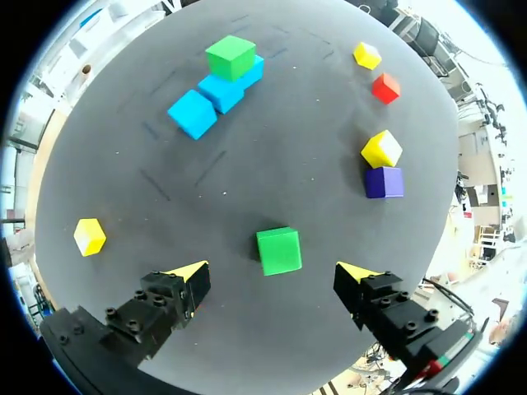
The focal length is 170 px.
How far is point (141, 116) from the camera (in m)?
0.14
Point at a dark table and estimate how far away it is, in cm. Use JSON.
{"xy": [248, 164], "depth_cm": 15.2}
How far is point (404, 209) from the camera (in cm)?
17.3
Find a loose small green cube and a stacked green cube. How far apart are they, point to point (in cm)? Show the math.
Loose small green cube: at (279, 251), depth ≈ 12.1 cm
Stacked green cube: at (229, 56), depth ≈ 9.3 cm
Offset in the image plane ≈ 14.9 cm
Depth offset = 12.1 − 9.3 = 2.8 cm
Straight-line distance = √(offset in the image plane² + depth offset²) = √(14.9² + 2.8²) = 15.2 cm
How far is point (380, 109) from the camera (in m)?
0.18
